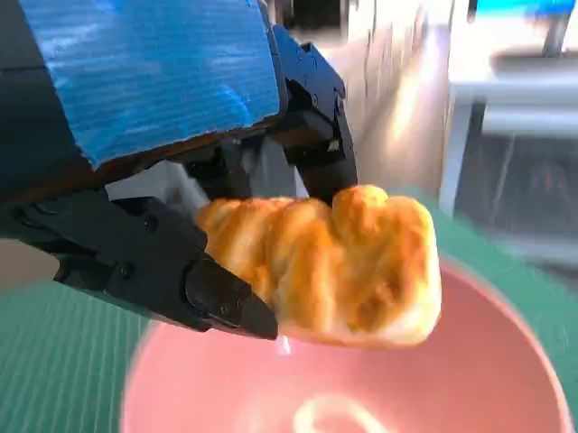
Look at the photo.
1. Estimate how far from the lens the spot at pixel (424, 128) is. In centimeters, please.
214.2 cm
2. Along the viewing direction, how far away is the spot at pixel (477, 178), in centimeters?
106.0 cm
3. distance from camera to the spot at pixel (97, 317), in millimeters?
345 mm
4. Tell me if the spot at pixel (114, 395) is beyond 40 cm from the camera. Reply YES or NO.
NO
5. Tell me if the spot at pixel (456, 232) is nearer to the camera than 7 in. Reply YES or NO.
NO
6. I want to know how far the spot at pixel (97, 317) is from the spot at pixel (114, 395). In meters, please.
0.099 m
